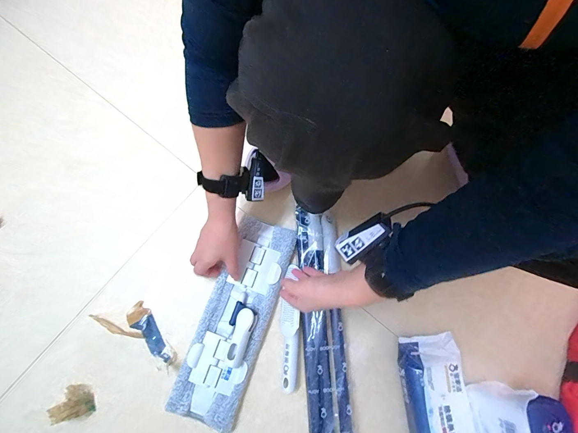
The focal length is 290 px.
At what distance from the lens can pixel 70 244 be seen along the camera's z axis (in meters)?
0.614

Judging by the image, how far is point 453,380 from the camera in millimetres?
484

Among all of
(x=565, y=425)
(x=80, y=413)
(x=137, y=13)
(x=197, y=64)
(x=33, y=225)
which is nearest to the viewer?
(x=197, y=64)

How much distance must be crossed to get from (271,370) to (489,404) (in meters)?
0.362

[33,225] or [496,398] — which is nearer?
[496,398]

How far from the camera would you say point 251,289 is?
53.6cm

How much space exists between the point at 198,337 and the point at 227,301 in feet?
0.252

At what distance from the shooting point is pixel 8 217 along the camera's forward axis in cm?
58.4

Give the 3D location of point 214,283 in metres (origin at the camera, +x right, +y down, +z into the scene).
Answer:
(-0.143, 0.130, 0.558)

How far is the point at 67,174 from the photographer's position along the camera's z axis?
638 millimetres

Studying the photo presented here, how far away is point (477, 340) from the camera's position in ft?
1.881

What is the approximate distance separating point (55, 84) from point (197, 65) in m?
0.535

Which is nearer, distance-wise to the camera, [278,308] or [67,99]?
[278,308]

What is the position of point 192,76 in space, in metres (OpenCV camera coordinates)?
(-0.116, -0.168, 0.347)

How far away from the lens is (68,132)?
641 millimetres

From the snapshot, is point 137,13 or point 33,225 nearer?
point 33,225

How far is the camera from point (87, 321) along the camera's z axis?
53.1cm

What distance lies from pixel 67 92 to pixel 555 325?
3.721 feet

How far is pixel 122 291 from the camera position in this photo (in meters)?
0.543

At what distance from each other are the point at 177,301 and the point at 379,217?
41.6cm

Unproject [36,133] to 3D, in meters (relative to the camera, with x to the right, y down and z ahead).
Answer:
(-0.548, -0.180, 0.626)

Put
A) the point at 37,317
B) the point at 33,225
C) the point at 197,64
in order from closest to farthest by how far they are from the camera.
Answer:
1. the point at 197,64
2. the point at 37,317
3. the point at 33,225
